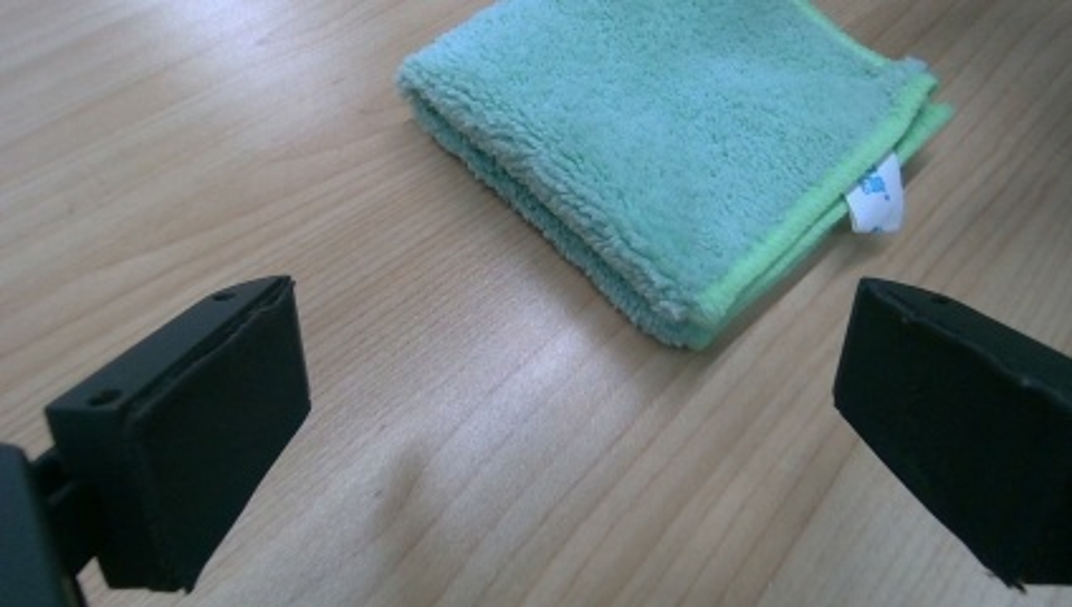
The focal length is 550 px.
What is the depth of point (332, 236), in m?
0.164
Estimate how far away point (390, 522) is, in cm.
12.8
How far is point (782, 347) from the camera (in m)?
0.149
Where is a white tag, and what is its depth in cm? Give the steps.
Pixel: (876, 196)
Endpoints: (872, 170), (879, 230)
Apparent size = √((879 − 872)² + (230 − 170)²) = 60 px
Real size ≈ 1.7 cm
Distance from the camera = focal length × real size / apparent size = 550 × 1.7 / 60 = 15.6 cm
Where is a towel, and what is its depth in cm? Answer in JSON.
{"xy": [676, 127], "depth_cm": 16.0}
